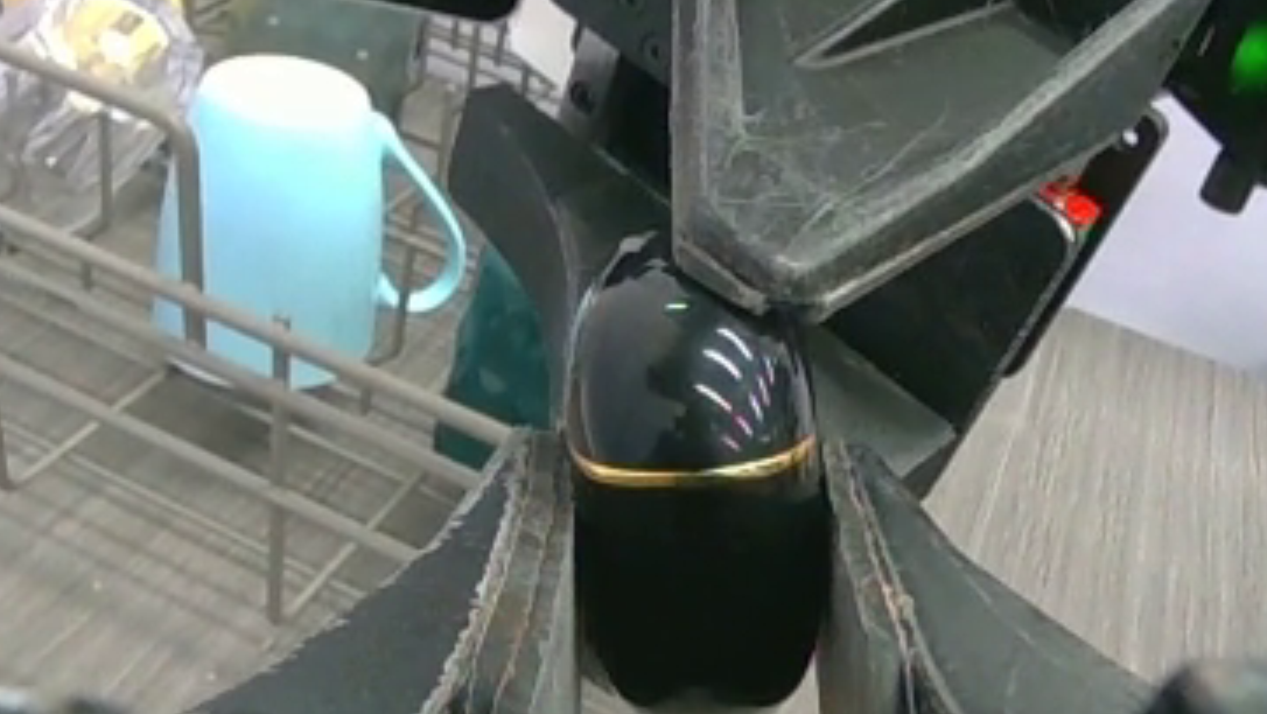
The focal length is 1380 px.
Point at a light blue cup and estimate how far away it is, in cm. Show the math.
Pixel: (292, 138)
Opposite edges: (205, 76), (373, 312)
Apparent size = √((373 - 205)² + (312 - 76)²) = 290 px
Physical size ≈ 10.5 cm
Distance = focal length × physical size / apparent size = 1380 × 10.5 / 290 = 50.0 cm
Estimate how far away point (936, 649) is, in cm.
8.7
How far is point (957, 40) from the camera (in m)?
0.158
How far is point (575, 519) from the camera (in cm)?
12.1
